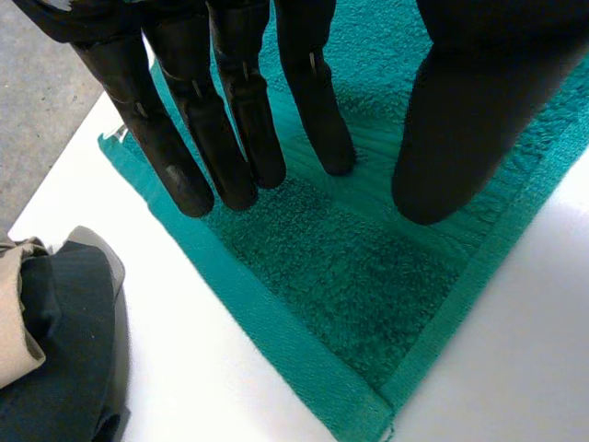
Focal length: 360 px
Question: Give the depth of the dark garment @ (64, 350) relative to the camera. (Unit: inches) Leave out the unit.
Answer: 5.8

Question: Checking: how far is the beige cloth @ (14, 314) from my camera right now in inches? Leave out the unit.
Answer: 5.5

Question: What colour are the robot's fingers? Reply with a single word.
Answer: Black

Question: Point (549, 418) is how far from the camera in inches? Leave out the unit.
Answer: 3.2

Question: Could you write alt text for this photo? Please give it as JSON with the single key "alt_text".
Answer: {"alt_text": "Black robotic fingers above a teal towel on a white table, with dark and beige fabric at the left edge."}

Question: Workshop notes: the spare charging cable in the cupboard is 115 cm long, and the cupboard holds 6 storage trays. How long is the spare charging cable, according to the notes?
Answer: The spare charging cable is 115 cm long.

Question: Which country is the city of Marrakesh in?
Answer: Morocco

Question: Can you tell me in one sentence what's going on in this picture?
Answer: A black robotic hand reaches over a teal towel lying on a white surface, with some dark and beige fabric off to the left.

